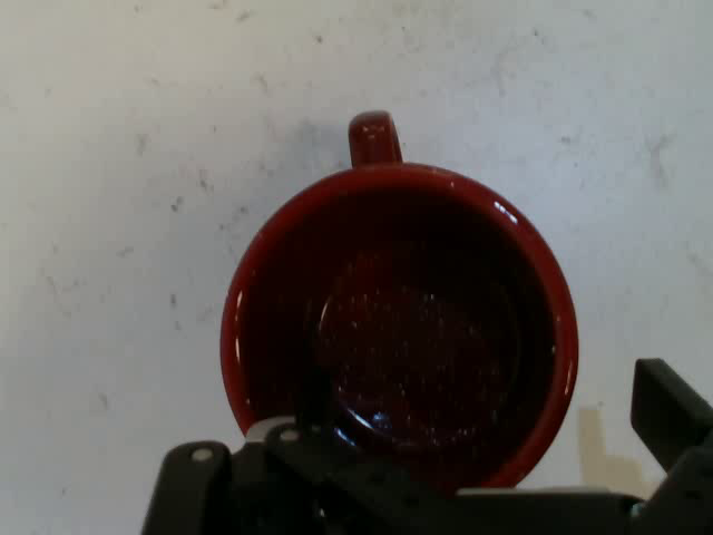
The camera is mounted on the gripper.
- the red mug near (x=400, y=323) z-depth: 10.0 in
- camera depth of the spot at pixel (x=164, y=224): 11.6 in
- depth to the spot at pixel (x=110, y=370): 11.5 in
